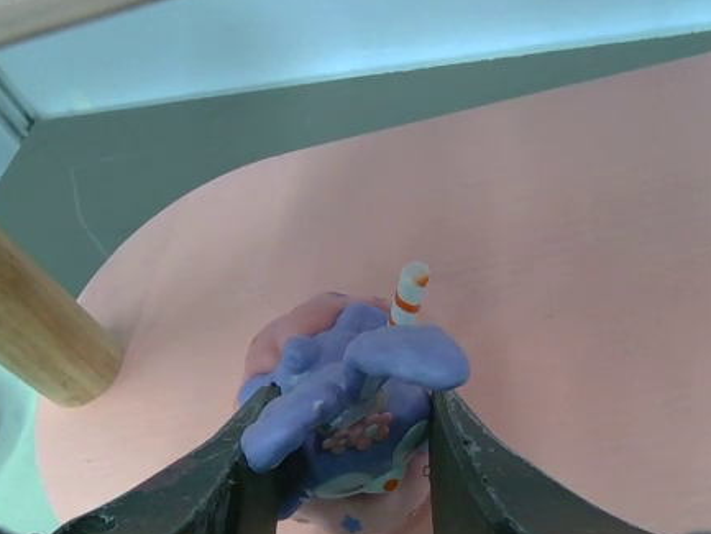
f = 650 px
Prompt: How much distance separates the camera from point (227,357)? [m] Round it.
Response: 0.21 m

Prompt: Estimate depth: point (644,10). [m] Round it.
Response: 0.59 m

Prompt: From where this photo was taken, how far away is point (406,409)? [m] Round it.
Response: 0.13 m

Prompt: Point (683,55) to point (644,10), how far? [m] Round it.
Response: 0.07 m

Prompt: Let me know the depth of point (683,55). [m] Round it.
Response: 0.54 m

